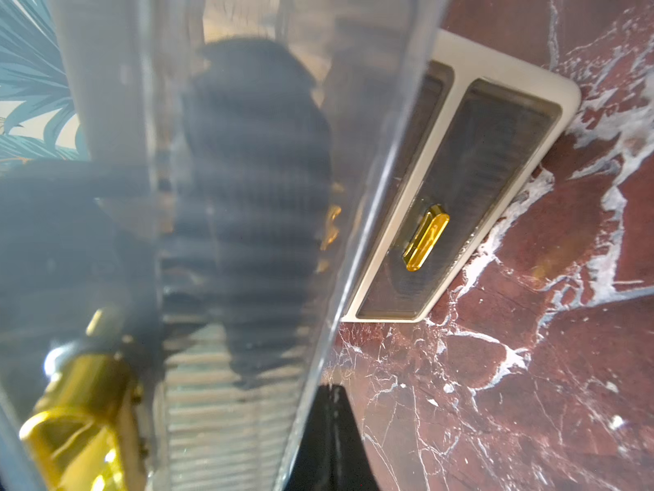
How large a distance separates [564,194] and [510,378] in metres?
0.117

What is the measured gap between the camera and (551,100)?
15.1 cm

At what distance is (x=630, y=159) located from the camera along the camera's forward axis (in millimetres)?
137

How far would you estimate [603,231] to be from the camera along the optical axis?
14.6cm

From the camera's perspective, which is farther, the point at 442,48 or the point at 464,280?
the point at 464,280

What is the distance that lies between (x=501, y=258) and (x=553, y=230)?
3.9 centimetres

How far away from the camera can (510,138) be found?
0.531 feet

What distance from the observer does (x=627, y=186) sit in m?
0.138

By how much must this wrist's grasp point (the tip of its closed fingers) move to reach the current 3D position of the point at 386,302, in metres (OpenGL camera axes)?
(0.049, 0.005, -0.135)

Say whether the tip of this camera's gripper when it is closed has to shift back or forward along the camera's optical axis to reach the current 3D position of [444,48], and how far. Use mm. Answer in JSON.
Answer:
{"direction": "forward", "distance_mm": 30}

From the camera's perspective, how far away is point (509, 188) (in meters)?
0.186

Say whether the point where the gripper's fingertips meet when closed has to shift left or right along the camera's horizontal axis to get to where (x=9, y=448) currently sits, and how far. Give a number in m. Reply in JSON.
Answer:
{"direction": "left", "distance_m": 0.072}

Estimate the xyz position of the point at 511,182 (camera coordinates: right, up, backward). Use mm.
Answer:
(124, 39, -184)

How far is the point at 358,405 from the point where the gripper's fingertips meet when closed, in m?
0.361

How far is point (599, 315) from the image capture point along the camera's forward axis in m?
0.145

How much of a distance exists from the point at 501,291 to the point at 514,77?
0.428ft

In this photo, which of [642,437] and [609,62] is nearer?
[642,437]

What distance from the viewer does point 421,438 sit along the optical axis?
10.69 inches

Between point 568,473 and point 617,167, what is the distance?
15.6cm

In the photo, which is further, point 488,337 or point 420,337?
point 420,337

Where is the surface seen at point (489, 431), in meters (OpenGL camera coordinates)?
(0.118, -0.125, -0.202)

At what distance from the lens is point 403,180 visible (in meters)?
0.164

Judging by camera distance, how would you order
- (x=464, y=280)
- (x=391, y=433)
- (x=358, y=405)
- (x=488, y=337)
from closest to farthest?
(x=488, y=337), (x=464, y=280), (x=391, y=433), (x=358, y=405)

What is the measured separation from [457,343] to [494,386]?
0.042 meters

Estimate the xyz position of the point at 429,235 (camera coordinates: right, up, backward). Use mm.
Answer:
(69, 7, -185)

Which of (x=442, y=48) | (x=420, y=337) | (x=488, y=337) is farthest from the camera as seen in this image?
(x=420, y=337)

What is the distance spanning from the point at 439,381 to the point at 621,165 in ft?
0.649
